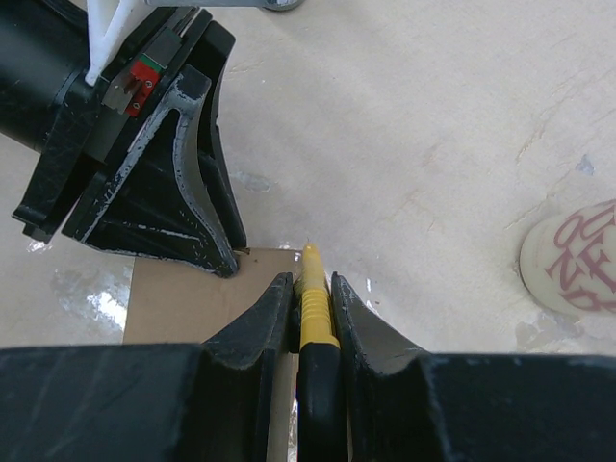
I want to know how far the point at (373, 239) is from the camera. (Unit: centimetres) Write numbers in words.
=> Twenty-nine centimetres
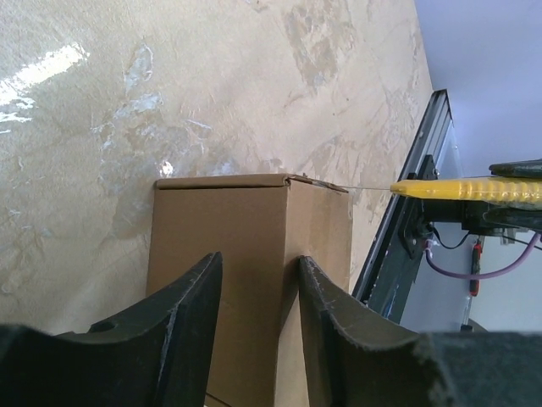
I want to know how far the point at (66, 36) is from the camera. (Unit: centimetres) Write numbers in words.
=> Sixteen centimetres
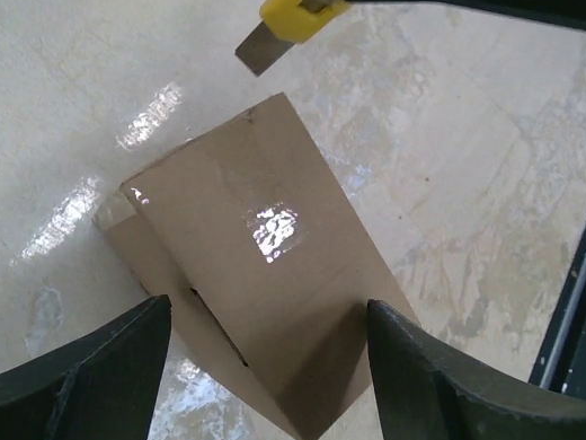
I want to know how far the point at (299, 275) is from the camera. (Unit: centimetres) Write numbers in words.
=> Fourteen centimetres
